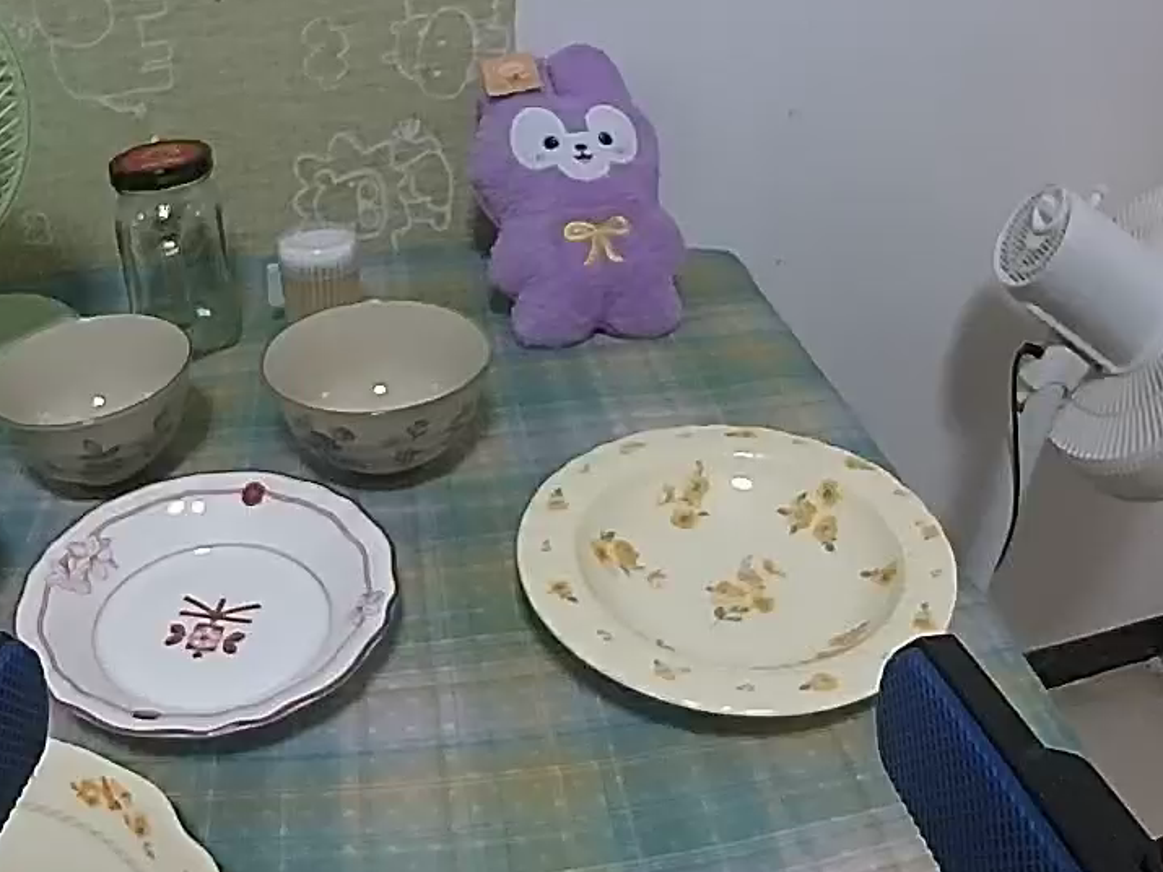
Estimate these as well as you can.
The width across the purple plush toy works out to 120 mm.
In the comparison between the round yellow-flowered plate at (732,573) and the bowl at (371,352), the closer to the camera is the round yellow-flowered plate.
